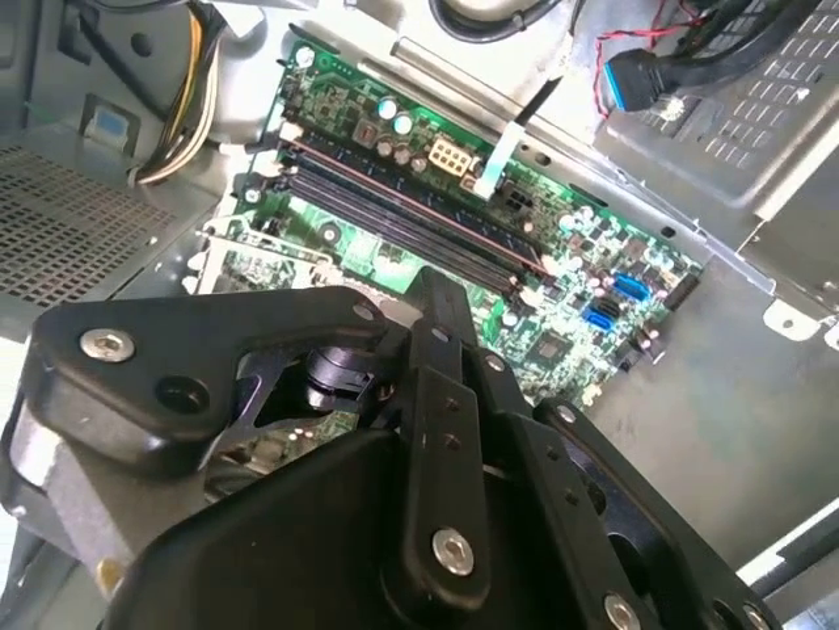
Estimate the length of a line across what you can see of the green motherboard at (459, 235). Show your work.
Real size ≈ 24.0 cm
Edge pixels: (255, 161), (670, 311)
Size in the image = √((670 - 255)² + (311 - 161)²) = 441 px
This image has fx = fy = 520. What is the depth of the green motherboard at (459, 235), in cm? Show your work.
Distance from the camera = focal length · real size / size in the image = 520 · 24.0 / 441 = 28.3 cm
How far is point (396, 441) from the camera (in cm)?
8.6
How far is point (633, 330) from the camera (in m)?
0.306
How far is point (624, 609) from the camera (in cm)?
6.4
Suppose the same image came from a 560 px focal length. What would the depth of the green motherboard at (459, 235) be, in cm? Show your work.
Distance from the camera = focal length · real size / size in the image = 560 · 24.0 / 441 = 30.5 cm
